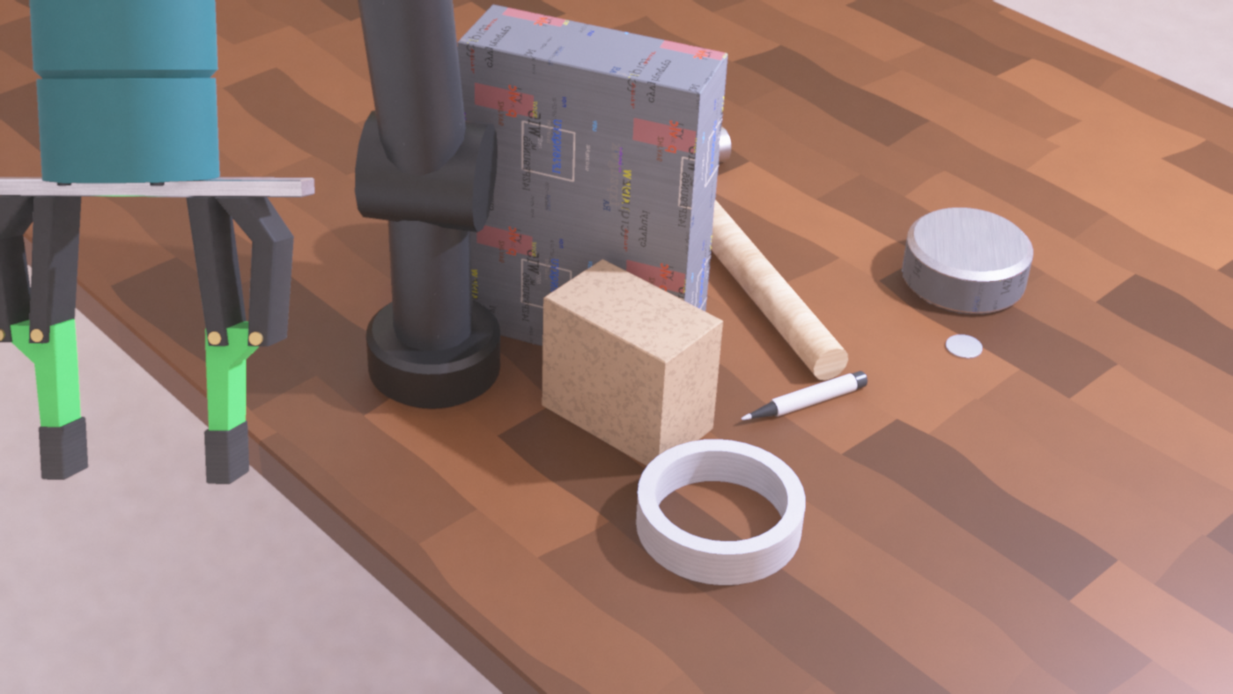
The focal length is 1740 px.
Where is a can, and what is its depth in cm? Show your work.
Pixel: (967, 261)
Endpoints: (904, 250), (1029, 271)
Apparent span = √((1029 - 904)² + (271 - 250)²) = 127 px
Real span ≈ 8.3 cm
Distance = focal length · real span / apparent span = 1740 · 8.3 / 127 = 113.7 cm
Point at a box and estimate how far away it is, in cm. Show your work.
Pixel: (590, 159)
Endpoints: (497, 173), (715, 192)
Apparent span = √((715 - 497)² + (192 - 173)²) = 219 px
Real span ≈ 13.2 cm
Distance = focal length · real span / apparent span = 1740 · 13.2 / 219 = 104.9 cm
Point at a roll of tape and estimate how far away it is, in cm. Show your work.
Pixel: (715, 554)
Endpoints: (638, 505), (803, 519)
Apparent span = √((803 - 638)² + (519 - 505)²) = 166 px
Real span ≈ 9.3 cm
Distance = focal length · real span / apparent span = 1740 · 9.3 / 166 = 97.5 cm
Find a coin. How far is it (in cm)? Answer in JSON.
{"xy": [963, 346], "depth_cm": 114.2}
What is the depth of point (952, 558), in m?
0.989
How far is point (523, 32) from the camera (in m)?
1.025
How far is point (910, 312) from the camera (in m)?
1.173
